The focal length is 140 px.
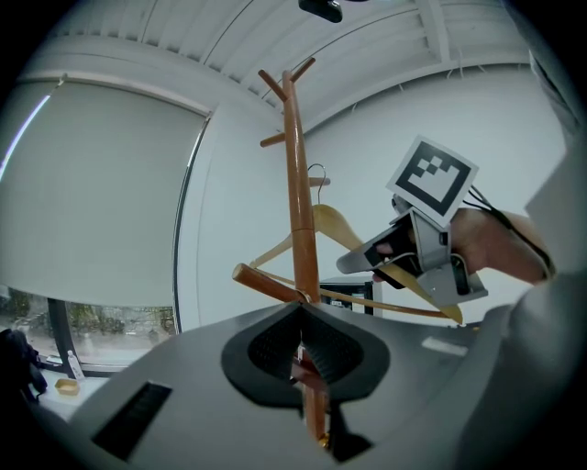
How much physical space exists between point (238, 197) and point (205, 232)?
13.66 inches

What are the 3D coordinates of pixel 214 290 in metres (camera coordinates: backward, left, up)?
(-0.723, 0.486, -0.337)

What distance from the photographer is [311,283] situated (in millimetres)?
163

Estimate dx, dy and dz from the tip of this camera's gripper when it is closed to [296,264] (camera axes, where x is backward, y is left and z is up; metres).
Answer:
(-0.062, 0.007, 0.014)

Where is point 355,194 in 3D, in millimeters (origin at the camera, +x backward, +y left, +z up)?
(-1157, -533, 358)

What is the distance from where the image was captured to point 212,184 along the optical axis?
0.826 meters

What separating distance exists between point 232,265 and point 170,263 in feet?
1.483

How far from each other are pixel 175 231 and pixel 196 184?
0.358 meters

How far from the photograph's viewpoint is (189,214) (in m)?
0.698

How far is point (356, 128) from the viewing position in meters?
1.178

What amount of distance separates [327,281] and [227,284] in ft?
2.144

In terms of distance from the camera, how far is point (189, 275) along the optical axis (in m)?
0.643

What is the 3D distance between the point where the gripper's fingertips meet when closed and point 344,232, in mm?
122

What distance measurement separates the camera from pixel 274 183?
125.9 centimetres

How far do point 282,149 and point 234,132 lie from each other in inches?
24.22

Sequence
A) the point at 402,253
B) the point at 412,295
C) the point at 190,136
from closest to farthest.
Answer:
the point at 402,253 → the point at 412,295 → the point at 190,136

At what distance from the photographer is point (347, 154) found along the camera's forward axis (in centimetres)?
123.6

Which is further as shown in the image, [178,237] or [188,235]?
[178,237]

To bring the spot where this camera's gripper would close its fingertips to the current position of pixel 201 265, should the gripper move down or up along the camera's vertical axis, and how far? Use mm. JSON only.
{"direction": "down", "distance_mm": 130}

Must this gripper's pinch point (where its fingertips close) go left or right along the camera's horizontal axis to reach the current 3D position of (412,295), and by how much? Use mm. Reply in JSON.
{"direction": "right", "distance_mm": 821}

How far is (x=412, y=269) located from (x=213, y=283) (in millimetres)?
901

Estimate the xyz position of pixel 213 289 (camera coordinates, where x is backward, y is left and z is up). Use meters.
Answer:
(-0.720, 0.490, -0.330)

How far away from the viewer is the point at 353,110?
1.201 meters

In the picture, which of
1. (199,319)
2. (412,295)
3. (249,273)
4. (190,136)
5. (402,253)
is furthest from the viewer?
(190,136)

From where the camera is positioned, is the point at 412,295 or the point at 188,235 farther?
the point at 412,295

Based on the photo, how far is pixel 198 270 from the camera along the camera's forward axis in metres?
0.685

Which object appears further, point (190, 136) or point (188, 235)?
point (190, 136)
